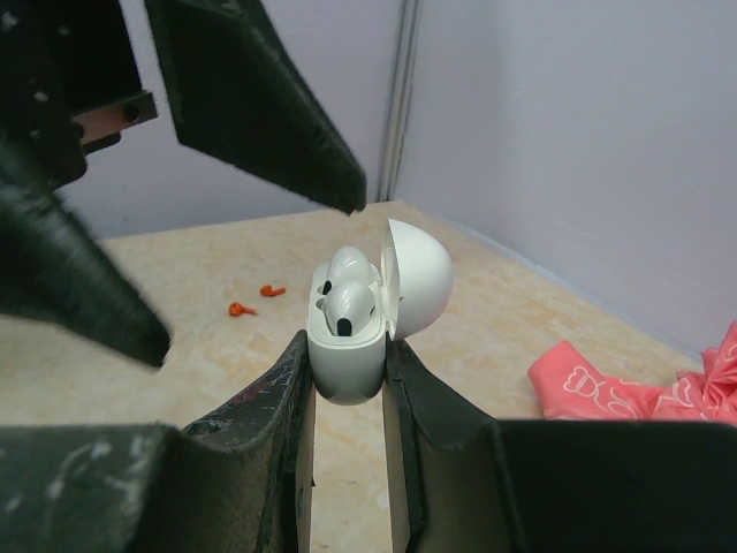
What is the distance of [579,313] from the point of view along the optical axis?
2.054 feet

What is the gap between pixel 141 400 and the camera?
15.60 inches

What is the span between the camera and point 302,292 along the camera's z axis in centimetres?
58.9

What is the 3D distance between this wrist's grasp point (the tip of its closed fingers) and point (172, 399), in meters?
0.32

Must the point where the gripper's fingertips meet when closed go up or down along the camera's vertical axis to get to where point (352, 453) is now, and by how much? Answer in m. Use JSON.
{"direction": "down", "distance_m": 0.124}

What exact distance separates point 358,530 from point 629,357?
1.337ft

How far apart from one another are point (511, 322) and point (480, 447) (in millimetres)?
574

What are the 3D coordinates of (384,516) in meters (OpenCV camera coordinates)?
(0.011, 0.173, 0.328)

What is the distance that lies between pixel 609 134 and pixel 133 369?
63.7 centimetres

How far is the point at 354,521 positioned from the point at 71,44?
0.32 meters

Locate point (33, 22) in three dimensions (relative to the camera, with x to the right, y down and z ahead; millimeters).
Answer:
(-83, -64, 112)

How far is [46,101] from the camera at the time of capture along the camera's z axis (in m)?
0.12

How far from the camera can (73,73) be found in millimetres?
138

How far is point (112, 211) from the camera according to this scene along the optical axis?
27.64 inches

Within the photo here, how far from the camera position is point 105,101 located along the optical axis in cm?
14.7

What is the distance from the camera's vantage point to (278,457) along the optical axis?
2.82 inches

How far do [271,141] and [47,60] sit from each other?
60mm

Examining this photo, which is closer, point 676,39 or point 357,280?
point 357,280

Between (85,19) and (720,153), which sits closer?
(85,19)

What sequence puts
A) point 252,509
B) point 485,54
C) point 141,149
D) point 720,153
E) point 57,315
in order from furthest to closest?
point 485,54 → point 141,149 → point 720,153 → point 57,315 → point 252,509

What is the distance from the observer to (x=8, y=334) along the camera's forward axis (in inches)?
17.70

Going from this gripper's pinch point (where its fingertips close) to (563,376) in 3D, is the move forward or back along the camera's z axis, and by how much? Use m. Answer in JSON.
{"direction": "forward", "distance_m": 0.276}

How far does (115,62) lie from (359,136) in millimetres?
789

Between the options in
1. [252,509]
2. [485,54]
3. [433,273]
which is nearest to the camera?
[252,509]

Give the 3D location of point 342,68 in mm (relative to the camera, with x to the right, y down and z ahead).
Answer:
(-47, -385, 816)

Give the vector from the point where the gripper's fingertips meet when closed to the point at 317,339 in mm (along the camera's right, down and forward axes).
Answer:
(-9, -5, -37)

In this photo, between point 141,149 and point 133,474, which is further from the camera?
point 141,149
